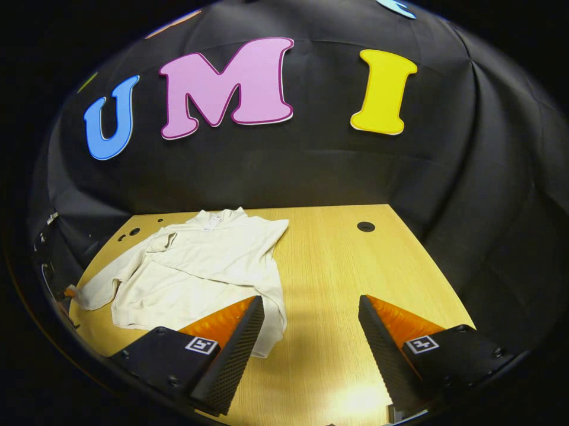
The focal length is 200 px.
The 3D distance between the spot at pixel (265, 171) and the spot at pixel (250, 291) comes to 37 cm.
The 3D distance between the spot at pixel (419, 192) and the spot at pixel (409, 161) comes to 15 cm.
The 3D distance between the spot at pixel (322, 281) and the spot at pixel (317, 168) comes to 35 cm.
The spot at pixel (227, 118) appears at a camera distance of 41 cm.
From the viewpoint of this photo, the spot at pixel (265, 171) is 54 cm away.
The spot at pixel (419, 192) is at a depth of 56 cm.
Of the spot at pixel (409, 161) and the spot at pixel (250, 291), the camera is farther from the spot at pixel (409, 161).
